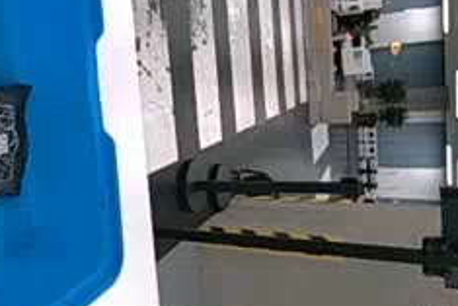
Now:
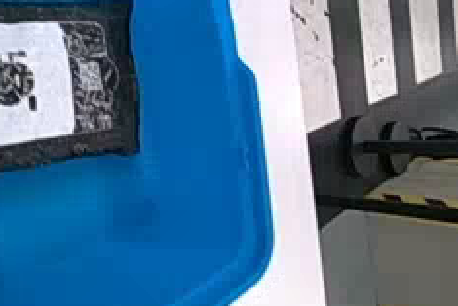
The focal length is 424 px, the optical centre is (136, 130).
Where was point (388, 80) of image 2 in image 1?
[215, 129]
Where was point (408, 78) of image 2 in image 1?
[230, 128]
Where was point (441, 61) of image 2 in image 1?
[254, 115]
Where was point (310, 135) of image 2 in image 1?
[152, 176]
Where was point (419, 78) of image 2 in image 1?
[238, 129]
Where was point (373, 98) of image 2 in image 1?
[203, 144]
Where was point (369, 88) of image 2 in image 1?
[200, 135]
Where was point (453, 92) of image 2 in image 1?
[262, 140]
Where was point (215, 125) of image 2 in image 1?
[85, 174]
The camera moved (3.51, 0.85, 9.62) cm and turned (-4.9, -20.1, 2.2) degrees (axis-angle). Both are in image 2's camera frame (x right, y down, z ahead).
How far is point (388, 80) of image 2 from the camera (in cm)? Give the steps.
Same point in image 1: (215, 129)
Lens distortion: small
Without the rotation = (215, 129) rotated by (4.9, 20.1, -2.2) degrees = (387, 83)
Parallax in y = 83 - 80 = 3 px, too small to triangulate
Depth ~ 242.3 cm
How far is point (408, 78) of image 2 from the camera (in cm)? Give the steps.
Same point in image 1: (230, 128)
Lens distortion: small
Without the rotation = (230, 128) rotated by (4.9, 20.1, -2.2) degrees = (407, 81)
Parallax in y = 81 - 78 = 3 px, too small to triangulate
Depth ~ 262.6 cm
